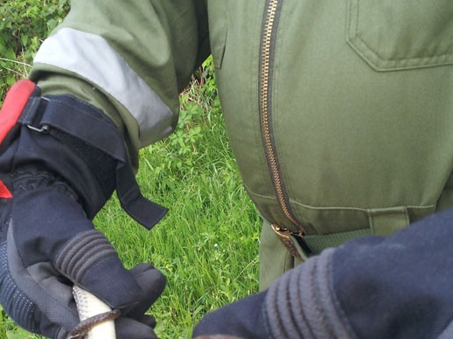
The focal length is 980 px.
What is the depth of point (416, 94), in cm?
76.1
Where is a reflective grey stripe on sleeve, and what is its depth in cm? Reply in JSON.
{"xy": [108, 77], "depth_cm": 83.5}
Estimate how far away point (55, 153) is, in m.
0.83
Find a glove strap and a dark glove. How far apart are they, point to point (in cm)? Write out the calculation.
Glove strap: at (96, 137), depth ≈ 82.7 cm
Dark glove: at (60, 226), depth ≈ 79.7 cm
Gap across the image ≈ 8.1 cm
Depth gap = 82.7 − 79.7 = 3.0 cm
Distance = √(gap across the image² + depth gap²) = √(8.1² + 3.0²) = 8.6 cm
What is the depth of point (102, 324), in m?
0.79
